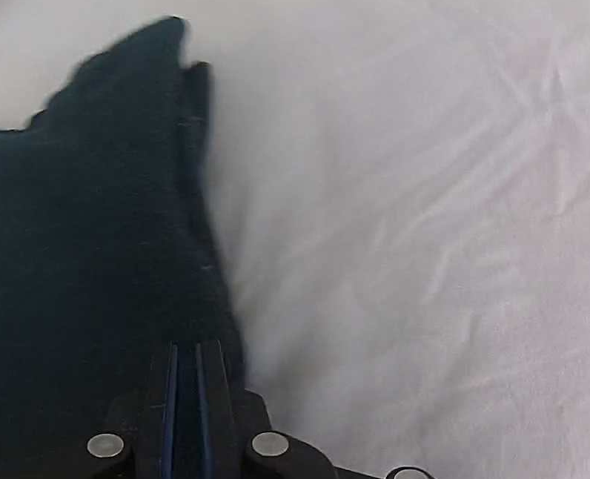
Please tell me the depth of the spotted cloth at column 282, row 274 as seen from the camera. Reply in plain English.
I can't answer that: there isn't a spotted cloth in the photo.
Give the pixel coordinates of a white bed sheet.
column 494, row 129
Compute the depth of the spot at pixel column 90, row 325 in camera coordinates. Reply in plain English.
The camera's distance to the spot at pixel column 90, row 325 comes out to 13.3cm.
